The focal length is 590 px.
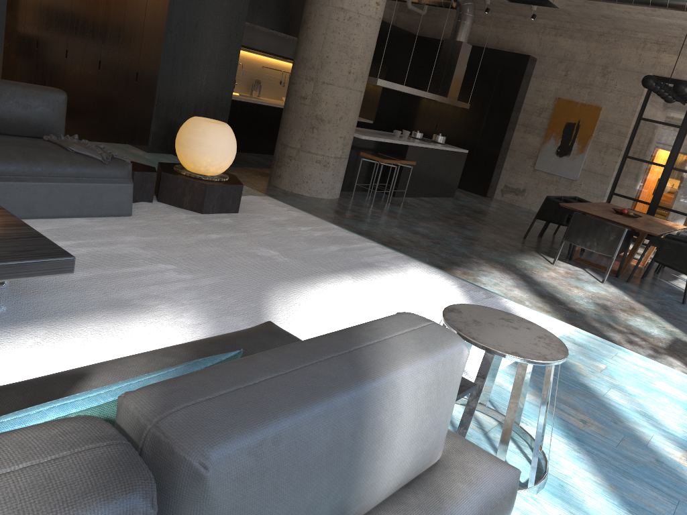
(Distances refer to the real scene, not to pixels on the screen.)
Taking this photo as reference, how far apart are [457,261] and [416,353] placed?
18.9 ft

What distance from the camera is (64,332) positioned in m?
2.31

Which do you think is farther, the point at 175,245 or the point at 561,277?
the point at 561,277

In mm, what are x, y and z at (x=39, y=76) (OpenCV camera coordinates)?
(-3798, -2262, 7442)

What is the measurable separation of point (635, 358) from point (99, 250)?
320 cm

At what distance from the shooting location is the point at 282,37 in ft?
38.9

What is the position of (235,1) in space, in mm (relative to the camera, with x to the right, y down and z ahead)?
(-1161, -2750, 6375)

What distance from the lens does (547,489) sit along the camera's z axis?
81.9 inches

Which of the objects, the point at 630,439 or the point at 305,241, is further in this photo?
the point at 305,241

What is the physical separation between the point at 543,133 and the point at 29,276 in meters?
11.9

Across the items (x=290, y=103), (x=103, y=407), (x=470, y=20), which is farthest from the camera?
(x=470, y=20)

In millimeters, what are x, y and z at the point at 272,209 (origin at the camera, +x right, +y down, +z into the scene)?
(-610, -410, 5080)

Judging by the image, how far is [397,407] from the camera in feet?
3.64

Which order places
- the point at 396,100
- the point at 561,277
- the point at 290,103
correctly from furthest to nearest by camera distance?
the point at 396,100 → the point at 290,103 → the point at 561,277

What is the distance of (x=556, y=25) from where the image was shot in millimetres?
12133

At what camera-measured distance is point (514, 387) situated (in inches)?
75.3

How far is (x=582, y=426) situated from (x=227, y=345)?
5.64 feet

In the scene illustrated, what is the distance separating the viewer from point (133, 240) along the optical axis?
350 centimetres

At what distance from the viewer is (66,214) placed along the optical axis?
3.57m

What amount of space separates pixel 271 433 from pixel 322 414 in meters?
0.11

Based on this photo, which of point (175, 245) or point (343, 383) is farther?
point (175, 245)

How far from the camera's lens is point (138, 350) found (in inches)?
91.1

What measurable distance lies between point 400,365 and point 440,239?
22.1 ft
